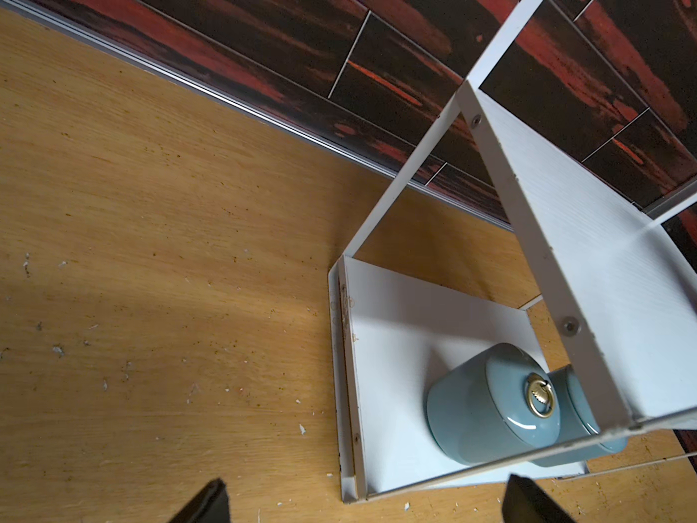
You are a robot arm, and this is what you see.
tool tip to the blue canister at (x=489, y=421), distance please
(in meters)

0.164

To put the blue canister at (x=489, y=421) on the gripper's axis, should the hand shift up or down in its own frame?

down

